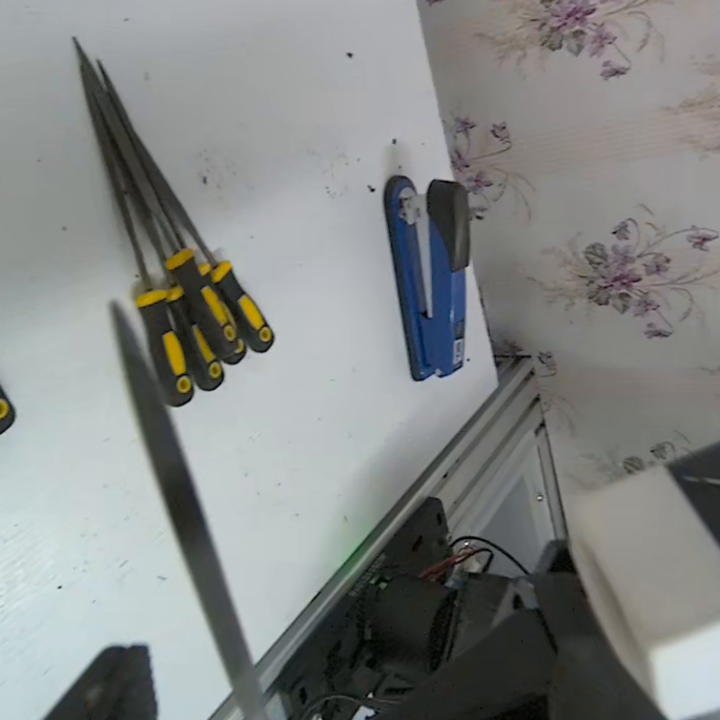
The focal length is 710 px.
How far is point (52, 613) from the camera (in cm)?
34.5
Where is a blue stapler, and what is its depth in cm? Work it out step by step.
Pixel: (424, 217)
Opposite edges: (424, 195), (452, 373)
Span in the image = sqrt((452 - 424)^2 + (373 - 195)^2) = 180 px
Physical span ≈ 13.8 cm
Depth = focal length * physical span / span in the image = 710 * 13.8 / 180 = 54.4 cm
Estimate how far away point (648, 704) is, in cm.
7.9
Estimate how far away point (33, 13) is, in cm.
34.9
